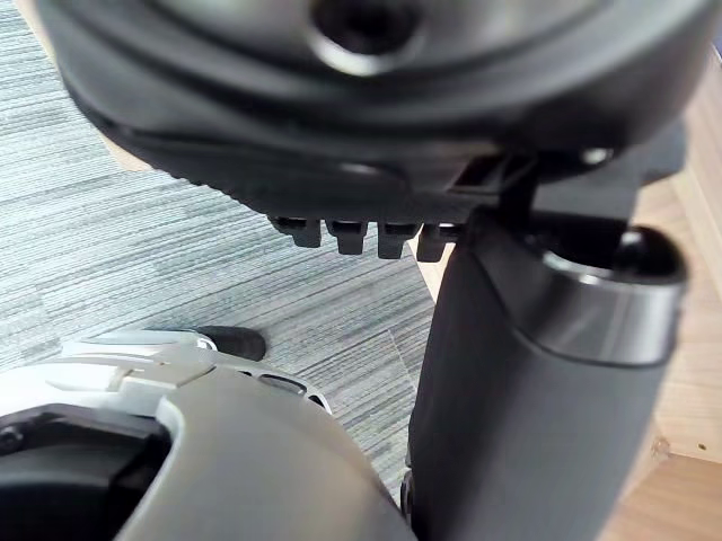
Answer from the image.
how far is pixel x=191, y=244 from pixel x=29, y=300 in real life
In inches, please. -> about 9.1 inches
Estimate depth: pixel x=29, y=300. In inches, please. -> about 19.1 inches
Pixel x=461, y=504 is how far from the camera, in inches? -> about 2.4 inches
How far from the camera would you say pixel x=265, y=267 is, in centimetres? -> about 59.9 centimetres
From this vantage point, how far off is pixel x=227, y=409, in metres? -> about 0.064 metres
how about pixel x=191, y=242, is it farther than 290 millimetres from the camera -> yes
